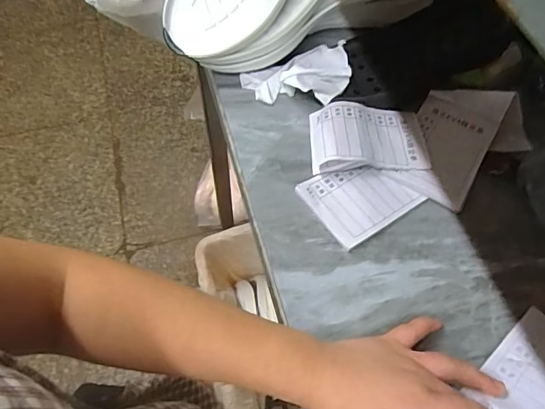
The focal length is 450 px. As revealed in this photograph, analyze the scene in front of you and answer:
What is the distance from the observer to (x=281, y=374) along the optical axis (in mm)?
328

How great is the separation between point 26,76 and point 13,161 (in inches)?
20.12

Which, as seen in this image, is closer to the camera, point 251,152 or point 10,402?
point 10,402

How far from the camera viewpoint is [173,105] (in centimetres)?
189.9

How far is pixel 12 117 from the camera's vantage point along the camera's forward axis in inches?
73.99

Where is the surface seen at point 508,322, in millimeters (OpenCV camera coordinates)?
(209, 104, 402)

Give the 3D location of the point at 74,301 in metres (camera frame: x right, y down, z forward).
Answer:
(-0.135, 0.066, 0.309)

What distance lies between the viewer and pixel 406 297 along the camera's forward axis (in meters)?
0.409

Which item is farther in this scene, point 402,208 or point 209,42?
point 209,42

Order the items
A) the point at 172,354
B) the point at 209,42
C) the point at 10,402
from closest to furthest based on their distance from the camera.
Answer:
1. the point at 10,402
2. the point at 172,354
3. the point at 209,42

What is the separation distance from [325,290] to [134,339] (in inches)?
6.83

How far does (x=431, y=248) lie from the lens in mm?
433

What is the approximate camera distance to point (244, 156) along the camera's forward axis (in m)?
0.493

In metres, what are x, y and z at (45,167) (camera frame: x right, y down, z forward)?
(-0.863, -0.141, 1.732)

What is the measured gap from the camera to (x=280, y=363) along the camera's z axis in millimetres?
330

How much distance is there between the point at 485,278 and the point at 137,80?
6.114 ft

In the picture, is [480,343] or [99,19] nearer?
[480,343]

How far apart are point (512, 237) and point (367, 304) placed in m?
0.161

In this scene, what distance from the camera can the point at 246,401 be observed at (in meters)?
0.810

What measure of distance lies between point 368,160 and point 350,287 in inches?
5.13

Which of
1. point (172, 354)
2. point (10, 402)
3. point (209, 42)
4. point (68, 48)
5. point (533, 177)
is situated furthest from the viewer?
point (68, 48)

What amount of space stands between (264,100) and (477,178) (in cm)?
25.0

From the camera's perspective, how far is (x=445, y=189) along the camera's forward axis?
0.462 m
